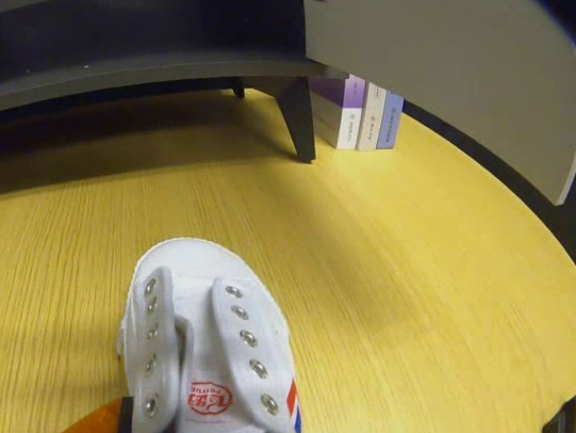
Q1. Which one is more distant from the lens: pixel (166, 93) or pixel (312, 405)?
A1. pixel (166, 93)

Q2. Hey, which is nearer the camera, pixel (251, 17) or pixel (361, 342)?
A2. pixel (361, 342)

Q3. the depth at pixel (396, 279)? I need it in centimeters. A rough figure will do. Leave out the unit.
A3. 27

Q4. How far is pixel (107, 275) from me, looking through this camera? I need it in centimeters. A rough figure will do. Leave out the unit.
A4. 21

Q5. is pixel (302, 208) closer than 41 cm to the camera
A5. Yep.

